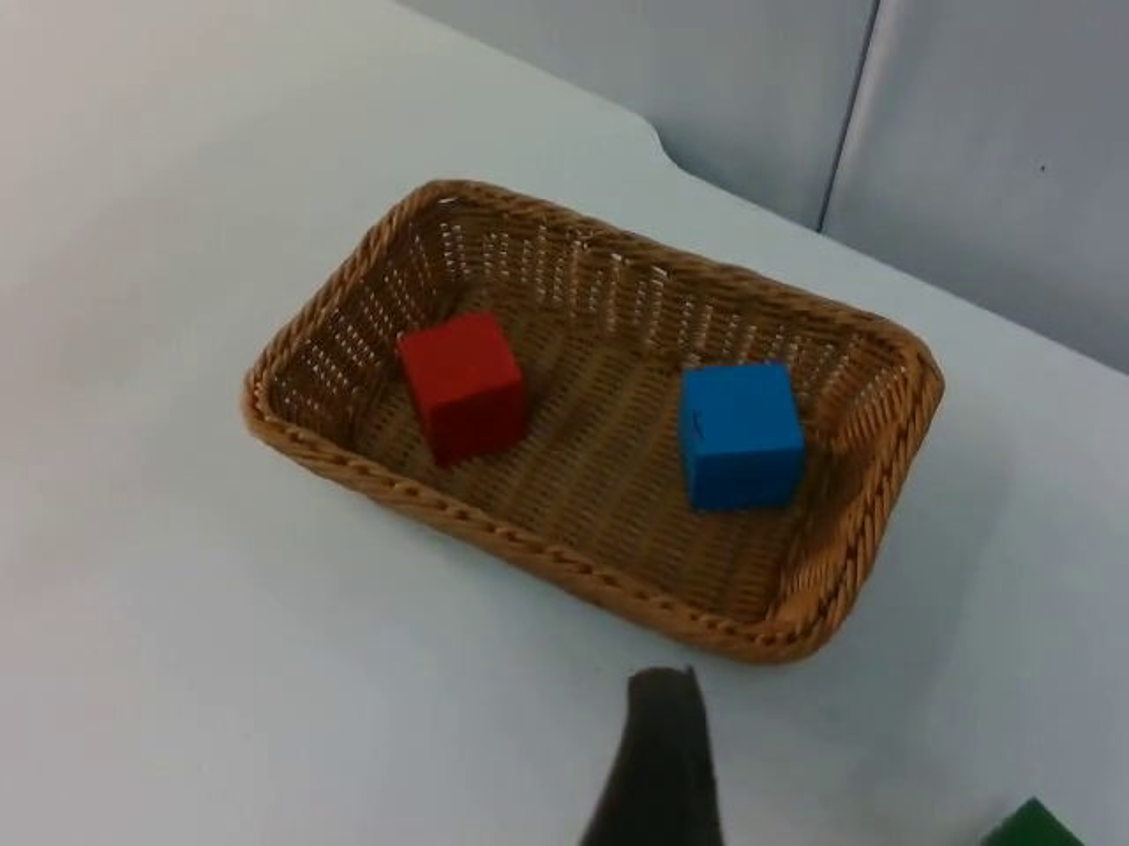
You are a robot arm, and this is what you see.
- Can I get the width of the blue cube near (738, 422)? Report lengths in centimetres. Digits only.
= 5.6
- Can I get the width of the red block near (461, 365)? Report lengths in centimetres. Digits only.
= 5.1
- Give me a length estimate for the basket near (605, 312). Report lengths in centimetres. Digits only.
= 29.0
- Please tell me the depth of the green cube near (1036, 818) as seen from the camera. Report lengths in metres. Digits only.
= 0.400
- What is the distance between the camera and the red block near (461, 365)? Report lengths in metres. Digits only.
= 0.510
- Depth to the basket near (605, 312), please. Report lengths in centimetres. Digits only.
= 57.6
